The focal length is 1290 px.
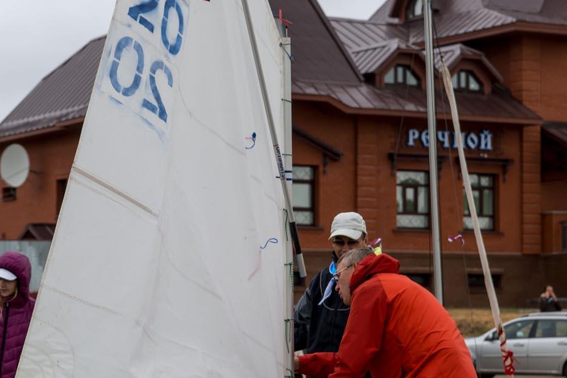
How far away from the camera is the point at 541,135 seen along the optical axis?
128 feet

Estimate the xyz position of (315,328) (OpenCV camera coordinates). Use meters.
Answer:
(0.20, 0.86, 7.97)

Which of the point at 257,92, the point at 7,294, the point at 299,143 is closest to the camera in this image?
the point at 257,92

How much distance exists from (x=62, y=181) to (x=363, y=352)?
32157 mm

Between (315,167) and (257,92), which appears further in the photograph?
(315,167)

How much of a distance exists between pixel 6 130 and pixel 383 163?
40.5ft

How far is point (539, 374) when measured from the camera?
26668mm

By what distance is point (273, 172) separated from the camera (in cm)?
632

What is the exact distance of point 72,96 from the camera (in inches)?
1514

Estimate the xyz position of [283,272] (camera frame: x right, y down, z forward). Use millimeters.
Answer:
(-1, 417, 6443)

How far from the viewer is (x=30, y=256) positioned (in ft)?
113

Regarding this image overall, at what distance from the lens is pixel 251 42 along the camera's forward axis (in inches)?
244

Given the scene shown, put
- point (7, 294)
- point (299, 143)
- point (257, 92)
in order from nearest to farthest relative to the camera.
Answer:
point (257, 92), point (7, 294), point (299, 143)

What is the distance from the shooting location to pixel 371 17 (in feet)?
154

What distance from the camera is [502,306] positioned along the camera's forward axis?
3737 cm

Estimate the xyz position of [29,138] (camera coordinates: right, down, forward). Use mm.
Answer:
(-7737, -1546, 39407)

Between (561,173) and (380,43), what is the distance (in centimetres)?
685

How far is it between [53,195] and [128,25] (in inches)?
1331

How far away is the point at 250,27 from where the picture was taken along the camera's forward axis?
6164 millimetres

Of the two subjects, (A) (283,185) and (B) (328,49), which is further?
(B) (328,49)

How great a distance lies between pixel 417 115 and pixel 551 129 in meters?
4.78

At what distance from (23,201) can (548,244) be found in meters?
16.3

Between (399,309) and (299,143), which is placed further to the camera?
(299,143)
